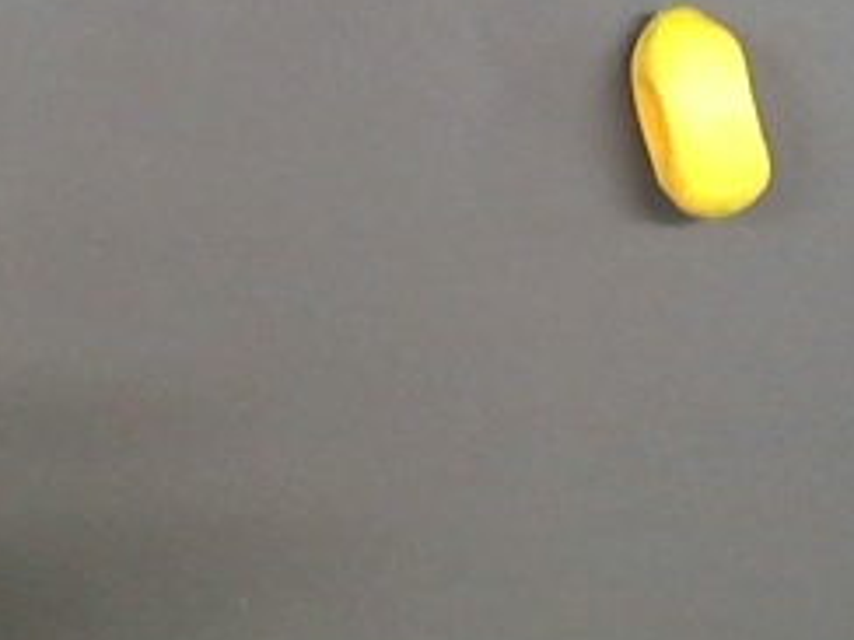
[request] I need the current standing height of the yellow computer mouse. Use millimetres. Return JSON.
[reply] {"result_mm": 50}
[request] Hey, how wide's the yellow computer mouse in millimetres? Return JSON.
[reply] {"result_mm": 42}
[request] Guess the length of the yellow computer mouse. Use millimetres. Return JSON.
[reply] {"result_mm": 84}
